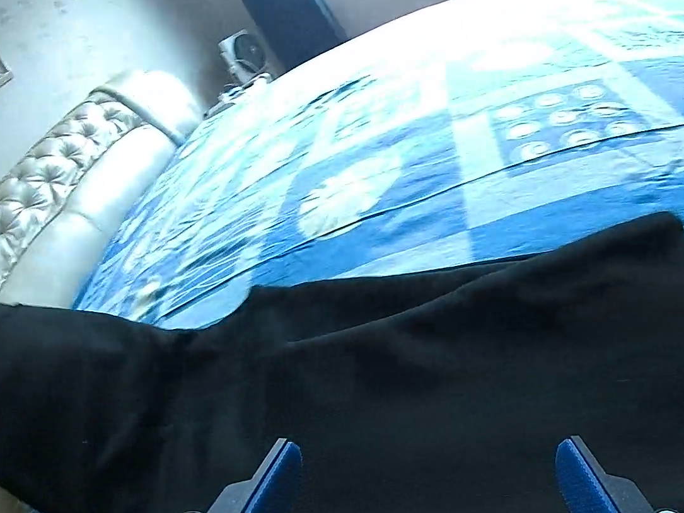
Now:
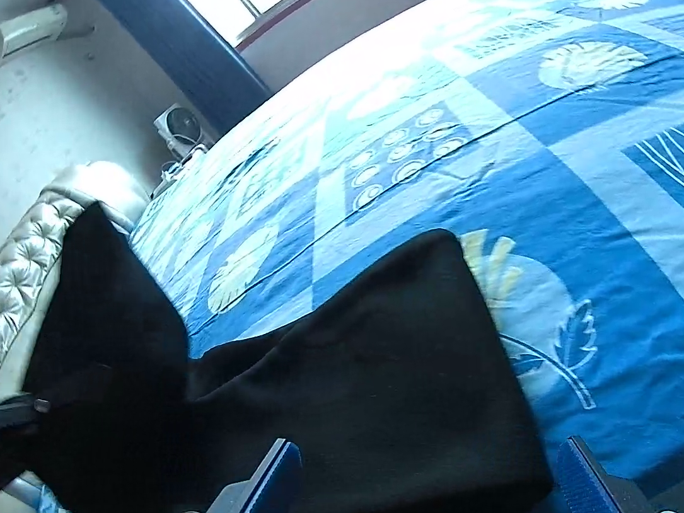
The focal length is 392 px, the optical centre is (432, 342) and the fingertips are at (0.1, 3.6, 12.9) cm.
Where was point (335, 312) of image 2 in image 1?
[555, 271]
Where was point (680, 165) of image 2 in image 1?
out of view
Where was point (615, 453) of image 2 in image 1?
out of view
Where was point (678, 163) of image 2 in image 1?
out of view
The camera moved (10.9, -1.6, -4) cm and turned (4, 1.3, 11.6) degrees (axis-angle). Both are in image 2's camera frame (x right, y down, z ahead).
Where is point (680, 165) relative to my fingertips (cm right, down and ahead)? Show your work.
Match in image 1: out of view, so can't triangulate
Estimated depth ≈ 20.0 cm
Right of the camera ≈ 16.4 cm
Down from the camera ≈ -11.7 cm
Offset = (right, down, depth) − fingertips = (16.4, -11.7, 20.0) − (0.1, 3.6, 12.9) = (16.3, -15.3, 7.1) cm
Would the fingertips close on that exact spot? no
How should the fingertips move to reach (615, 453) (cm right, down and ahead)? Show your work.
Match in image 1: out of view, so can't triangulate
Estimated depth ≈ 15.2 cm
Right of the camera ≈ 8.0 cm
Down from the camera ≈ 4.8 cm
Offset = (right, down, depth) − fingertips = (8.0, 4.8, 15.2) − (0.1, 3.6, 12.9) = (7.9, 1.2, 2.3) cm
Would the fingertips close on that exact spot? no
